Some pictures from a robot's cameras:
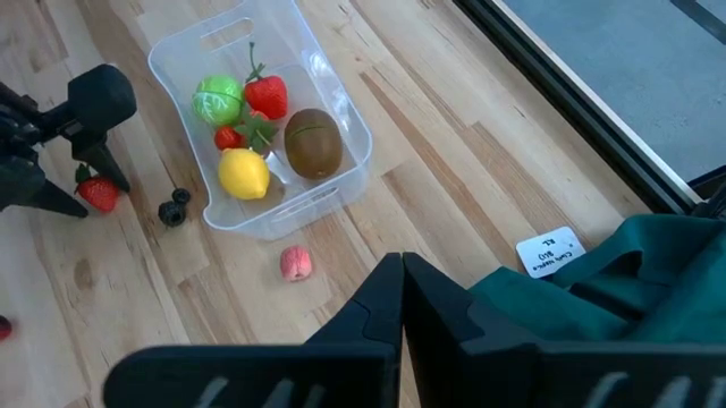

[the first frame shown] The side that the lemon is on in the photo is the left.
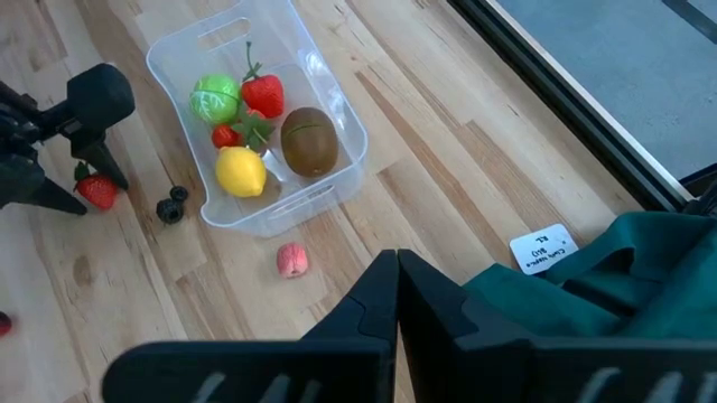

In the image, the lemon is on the left.
